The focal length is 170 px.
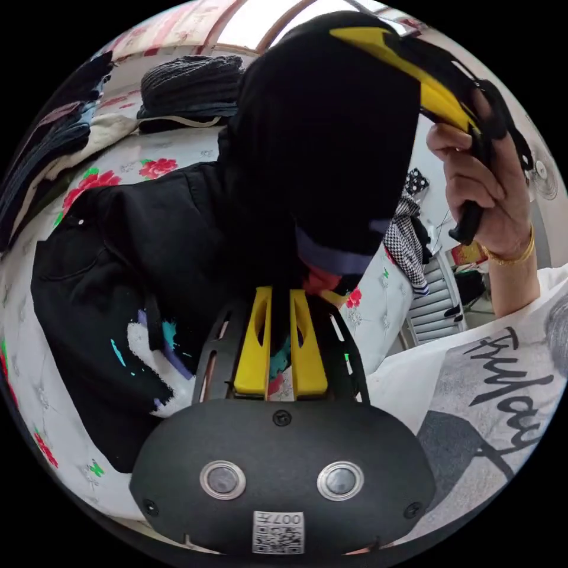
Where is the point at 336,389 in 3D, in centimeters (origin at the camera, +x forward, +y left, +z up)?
(6.2, -2.2, -4.3)

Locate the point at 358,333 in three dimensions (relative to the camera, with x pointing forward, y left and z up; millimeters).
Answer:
(350, -164, -103)

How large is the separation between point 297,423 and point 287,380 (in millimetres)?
215

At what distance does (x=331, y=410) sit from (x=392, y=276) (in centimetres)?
63.2

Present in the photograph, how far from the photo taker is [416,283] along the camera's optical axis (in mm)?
591

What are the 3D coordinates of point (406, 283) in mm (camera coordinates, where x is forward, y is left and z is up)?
(594, -506, 24)

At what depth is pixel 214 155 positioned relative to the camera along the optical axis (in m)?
0.347

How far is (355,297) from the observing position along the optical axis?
0.391m

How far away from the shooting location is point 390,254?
603 mm

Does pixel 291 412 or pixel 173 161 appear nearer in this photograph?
pixel 291 412

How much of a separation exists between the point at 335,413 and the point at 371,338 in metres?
0.389

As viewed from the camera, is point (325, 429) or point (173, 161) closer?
point (325, 429)

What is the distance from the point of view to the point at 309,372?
0.068m

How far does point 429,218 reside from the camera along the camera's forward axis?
1371 millimetres

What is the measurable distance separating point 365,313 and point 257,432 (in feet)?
1.320

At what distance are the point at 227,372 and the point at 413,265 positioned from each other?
81.3cm

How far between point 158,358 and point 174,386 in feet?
0.131

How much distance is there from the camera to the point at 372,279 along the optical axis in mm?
463

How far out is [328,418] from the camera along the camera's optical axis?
0.148 feet

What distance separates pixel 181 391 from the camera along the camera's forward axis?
157 millimetres
